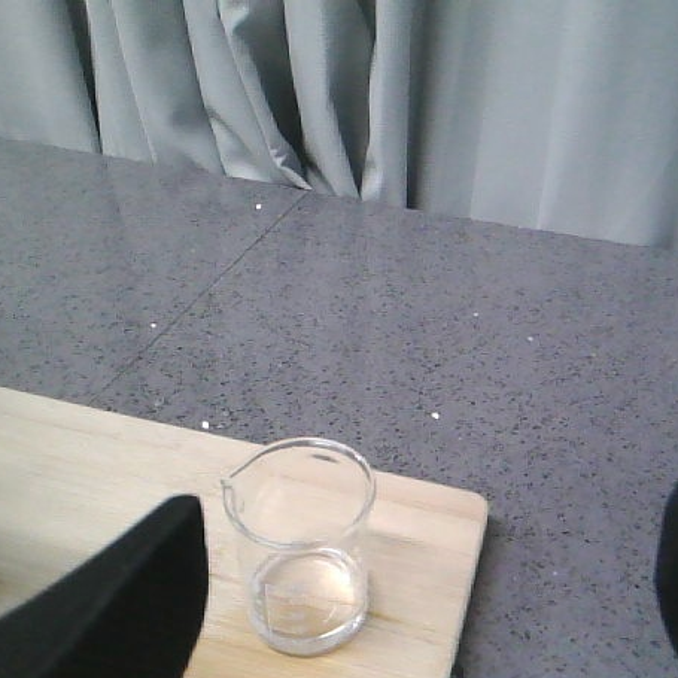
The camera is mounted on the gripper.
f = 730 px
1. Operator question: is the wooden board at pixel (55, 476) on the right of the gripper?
Nope.
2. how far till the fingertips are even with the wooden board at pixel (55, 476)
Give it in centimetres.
18.0 centimetres.
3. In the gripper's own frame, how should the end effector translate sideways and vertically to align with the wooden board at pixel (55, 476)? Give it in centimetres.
Left: 16.3 centimetres, then down: 9.4 centimetres.
